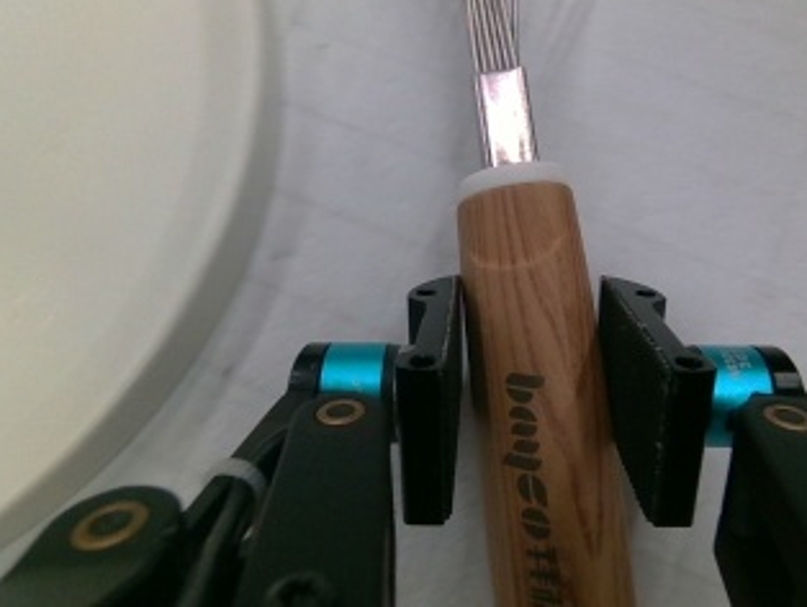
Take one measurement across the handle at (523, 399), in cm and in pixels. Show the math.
Actual size ≈ 1.9 cm
Edge pixels: (476, 405), (601, 391)
Size in pixels = √((601 - 476)² + (405 - 391)²) = 126 px
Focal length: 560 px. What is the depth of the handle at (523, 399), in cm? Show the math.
Depth = focal length × actual size / size in pixels = 560 × 1.9 / 126 = 8.4 cm
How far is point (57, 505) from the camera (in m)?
0.11
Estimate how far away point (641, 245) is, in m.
0.12
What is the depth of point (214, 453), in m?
0.11
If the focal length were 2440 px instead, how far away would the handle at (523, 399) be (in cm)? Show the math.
Depth = focal length × actual size / size in pixels = 2440 × 1.9 / 126 = 36.8 cm
